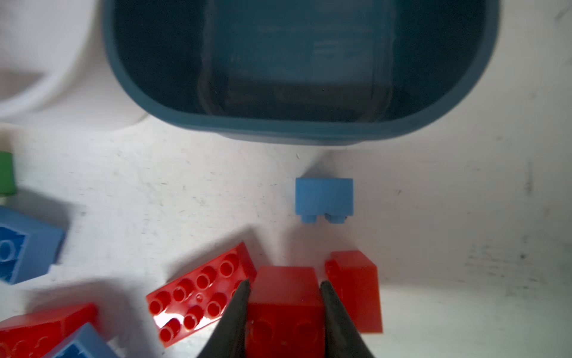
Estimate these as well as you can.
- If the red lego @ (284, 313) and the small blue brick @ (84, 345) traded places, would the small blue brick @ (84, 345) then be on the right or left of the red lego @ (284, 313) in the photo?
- Right
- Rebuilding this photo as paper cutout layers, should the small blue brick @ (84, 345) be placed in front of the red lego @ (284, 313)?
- No
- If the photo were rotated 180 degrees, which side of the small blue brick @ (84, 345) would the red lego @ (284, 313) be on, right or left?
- Left
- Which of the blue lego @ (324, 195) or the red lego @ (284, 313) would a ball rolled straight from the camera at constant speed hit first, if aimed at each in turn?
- The red lego
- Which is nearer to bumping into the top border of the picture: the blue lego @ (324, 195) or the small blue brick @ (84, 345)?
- The blue lego
